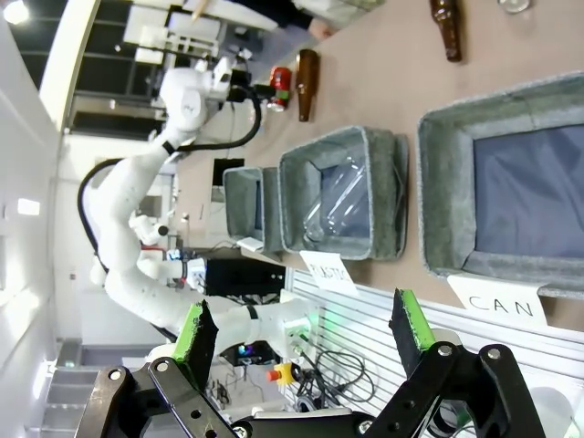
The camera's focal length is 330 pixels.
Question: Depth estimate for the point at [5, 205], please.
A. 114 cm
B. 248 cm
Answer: B. 248 cm

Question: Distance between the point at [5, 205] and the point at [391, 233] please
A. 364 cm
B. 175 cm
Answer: A. 364 cm

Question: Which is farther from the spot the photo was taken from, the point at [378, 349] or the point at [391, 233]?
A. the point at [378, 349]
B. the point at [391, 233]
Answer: A. the point at [378, 349]

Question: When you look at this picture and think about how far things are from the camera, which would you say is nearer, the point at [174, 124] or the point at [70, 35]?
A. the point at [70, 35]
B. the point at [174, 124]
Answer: B. the point at [174, 124]

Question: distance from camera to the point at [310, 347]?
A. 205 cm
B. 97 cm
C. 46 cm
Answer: B. 97 cm

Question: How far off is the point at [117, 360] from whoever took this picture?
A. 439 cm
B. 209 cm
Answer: A. 439 cm

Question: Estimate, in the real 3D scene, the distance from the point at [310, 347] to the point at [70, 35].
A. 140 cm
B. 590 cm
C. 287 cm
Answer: B. 590 cm

